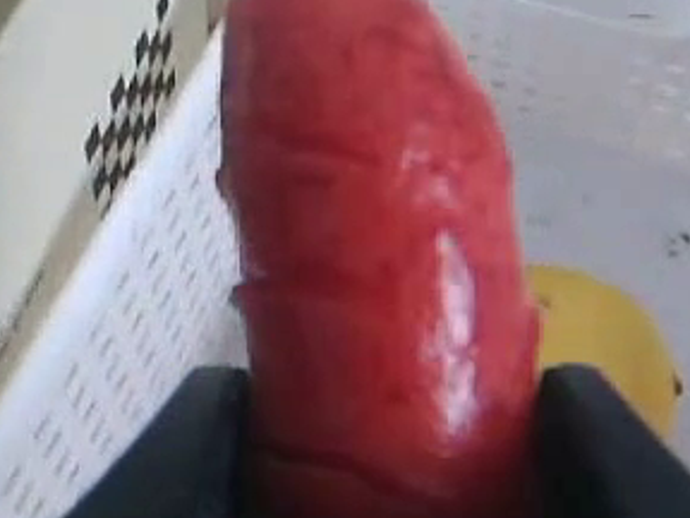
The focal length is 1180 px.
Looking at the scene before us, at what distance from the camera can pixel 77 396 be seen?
0.722ft

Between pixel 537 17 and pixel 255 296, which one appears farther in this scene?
pixel 537 17

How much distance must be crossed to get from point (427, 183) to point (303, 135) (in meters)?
0.01

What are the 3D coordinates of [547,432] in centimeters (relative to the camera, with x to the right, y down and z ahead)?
(1.7, 1.5, 10.2)

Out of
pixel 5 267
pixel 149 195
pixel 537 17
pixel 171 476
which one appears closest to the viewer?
pixel 171 476

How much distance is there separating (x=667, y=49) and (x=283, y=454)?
228 millimetres

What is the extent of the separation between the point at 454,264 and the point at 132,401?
0.17 metres

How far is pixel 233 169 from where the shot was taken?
100 millimetres

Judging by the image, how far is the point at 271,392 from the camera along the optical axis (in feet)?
0.32

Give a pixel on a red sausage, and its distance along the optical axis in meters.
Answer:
(372,241), 0.093 meters

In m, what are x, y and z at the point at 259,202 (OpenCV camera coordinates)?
(-0.007, -0.005, 0.097)

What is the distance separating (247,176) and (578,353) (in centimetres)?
15.5

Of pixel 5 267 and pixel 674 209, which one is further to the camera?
pixel 674 209

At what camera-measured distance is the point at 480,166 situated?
0.325ft

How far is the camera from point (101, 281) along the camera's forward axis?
0.707 ft

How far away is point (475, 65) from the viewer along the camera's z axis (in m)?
0.32

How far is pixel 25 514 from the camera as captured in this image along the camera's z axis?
214mm

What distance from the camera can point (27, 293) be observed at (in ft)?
0.71
